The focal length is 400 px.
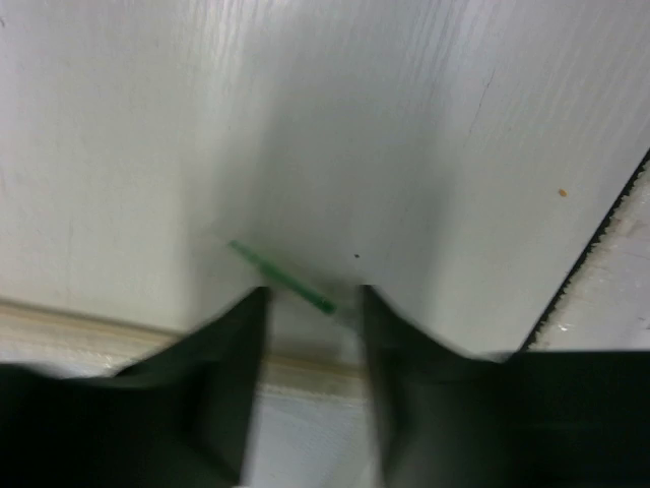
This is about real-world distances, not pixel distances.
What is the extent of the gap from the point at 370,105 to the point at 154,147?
6.6 centimetres

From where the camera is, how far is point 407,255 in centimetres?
14.3

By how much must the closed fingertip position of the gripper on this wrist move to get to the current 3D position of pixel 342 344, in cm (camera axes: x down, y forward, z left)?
(2.5, 1.0, -1.3)

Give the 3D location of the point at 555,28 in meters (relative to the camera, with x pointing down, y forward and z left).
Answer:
(-0.061, 0.114, -0.066)

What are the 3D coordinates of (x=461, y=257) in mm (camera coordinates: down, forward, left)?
(6, 145, -50)

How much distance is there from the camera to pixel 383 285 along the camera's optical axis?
14.8 cm

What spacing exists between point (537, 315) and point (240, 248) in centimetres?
12.1

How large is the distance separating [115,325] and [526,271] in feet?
0.511

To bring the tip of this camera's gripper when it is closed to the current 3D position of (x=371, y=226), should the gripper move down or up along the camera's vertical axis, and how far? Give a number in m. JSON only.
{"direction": "up", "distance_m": 0.022}

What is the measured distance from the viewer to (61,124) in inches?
4.56

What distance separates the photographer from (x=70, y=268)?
0.446 ft

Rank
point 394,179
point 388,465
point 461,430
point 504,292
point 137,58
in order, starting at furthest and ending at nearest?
1. point 504,292
2. point 394,179
3. point 137,58
4. point 388,465
5. point 461,430

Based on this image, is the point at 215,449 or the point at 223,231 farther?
the point at 223,231

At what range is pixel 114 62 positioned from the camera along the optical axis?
110 mm

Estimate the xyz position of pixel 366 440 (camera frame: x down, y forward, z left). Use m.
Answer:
(0.093, 0.183, -0.019)

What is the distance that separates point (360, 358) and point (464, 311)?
0.046 m

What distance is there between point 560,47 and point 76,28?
13.5cm

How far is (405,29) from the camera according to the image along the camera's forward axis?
0.111 metres

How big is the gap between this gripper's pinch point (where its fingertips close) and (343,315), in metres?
0.018

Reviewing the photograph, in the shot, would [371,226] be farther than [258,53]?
Yes

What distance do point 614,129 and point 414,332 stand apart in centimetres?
9.9

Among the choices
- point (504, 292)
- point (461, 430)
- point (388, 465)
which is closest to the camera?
point (461, 430)

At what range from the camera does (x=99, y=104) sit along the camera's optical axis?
11.4cm

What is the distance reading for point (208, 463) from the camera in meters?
0.075

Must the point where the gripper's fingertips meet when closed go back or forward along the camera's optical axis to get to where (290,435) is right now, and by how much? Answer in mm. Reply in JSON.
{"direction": "forward", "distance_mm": 29}

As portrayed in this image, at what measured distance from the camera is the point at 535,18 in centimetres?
11.3

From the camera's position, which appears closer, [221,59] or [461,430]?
[461,430]
